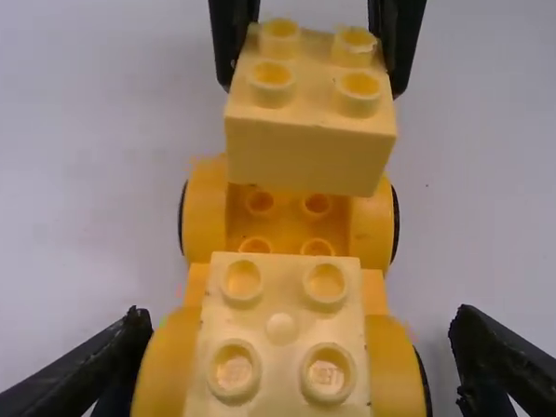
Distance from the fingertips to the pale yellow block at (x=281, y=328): 2.6 cm.
